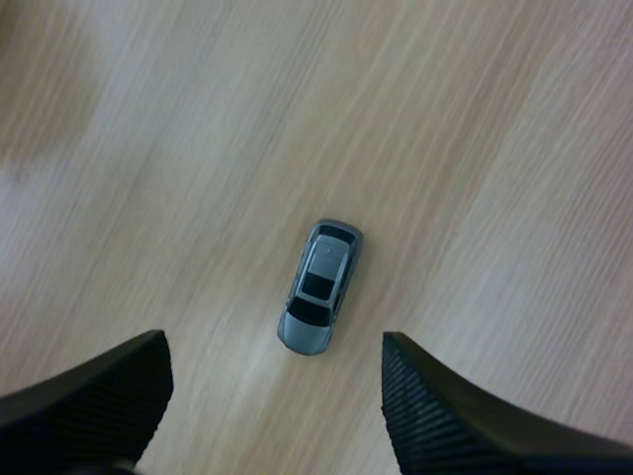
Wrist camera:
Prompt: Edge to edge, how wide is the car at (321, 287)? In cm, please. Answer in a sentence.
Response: The breadth of the car at (321, 287) is about 2.5 centimetres.

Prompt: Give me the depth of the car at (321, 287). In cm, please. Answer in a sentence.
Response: The car at (321, 287) is at a depth of 18.1 centimetres.

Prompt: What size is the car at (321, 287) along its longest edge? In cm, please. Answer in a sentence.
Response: The length of the car at (321, 287) is about 6.7 centimetres.

